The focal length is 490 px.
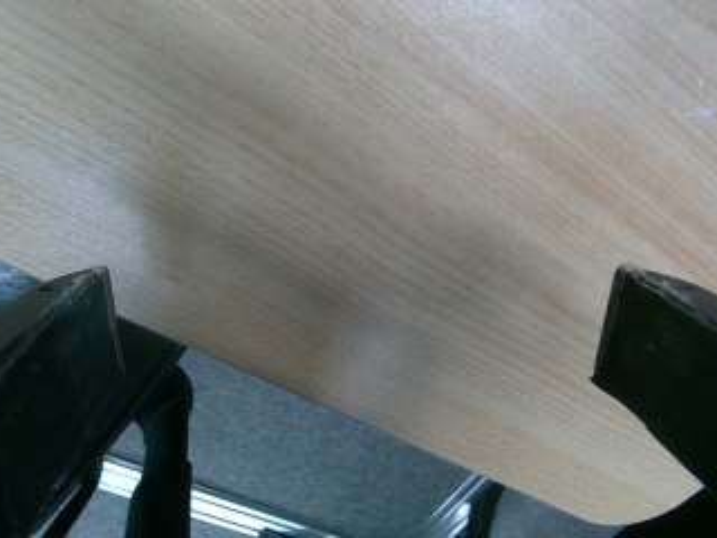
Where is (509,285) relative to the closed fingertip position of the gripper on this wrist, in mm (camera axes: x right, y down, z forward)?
(33, -2, 4)

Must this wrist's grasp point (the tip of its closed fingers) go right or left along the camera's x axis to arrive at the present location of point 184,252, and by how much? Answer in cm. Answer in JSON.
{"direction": "left", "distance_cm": 4.0}

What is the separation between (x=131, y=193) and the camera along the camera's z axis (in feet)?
0.317

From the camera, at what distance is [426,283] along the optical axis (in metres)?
0.114

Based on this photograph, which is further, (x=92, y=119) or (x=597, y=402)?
(x=597, y=402)

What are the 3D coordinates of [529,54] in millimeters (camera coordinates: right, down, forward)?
(33, -41, 95)

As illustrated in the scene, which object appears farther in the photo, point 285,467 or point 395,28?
point 285,467

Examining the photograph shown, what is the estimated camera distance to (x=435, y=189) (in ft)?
0.342

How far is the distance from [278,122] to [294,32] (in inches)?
0.64

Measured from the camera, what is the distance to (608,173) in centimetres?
10.8

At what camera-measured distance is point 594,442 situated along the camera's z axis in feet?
0.461

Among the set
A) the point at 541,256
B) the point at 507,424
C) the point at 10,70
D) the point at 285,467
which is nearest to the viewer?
the point at 10,70

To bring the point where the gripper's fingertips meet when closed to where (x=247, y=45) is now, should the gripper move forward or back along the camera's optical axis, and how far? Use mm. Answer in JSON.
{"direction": "back", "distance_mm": 24}

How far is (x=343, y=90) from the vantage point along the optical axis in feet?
0.307

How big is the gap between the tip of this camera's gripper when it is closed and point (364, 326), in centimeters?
0.8

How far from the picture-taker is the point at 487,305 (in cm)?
11.8

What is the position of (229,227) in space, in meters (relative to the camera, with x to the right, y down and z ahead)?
(-0.027, -0.009, 0.102)

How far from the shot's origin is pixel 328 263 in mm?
108

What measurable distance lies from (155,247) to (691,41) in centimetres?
11.5

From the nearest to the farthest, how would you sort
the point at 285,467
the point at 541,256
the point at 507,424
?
1. the point at 541,256
2. the point at 507,424
3. the point at 285,467

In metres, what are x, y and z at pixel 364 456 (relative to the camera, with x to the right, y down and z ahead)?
(0.007, 0.251, 0.654)

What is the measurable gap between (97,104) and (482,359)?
0.103 m

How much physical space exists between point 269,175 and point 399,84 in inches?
1.23

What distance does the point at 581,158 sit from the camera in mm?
105

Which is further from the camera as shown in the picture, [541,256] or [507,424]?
[507,424]
